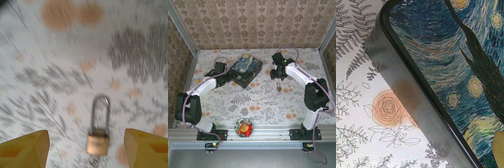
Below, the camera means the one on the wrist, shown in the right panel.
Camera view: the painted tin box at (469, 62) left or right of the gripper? Right, judging by the image.
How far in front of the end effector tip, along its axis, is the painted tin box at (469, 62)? About 43 millimetres.
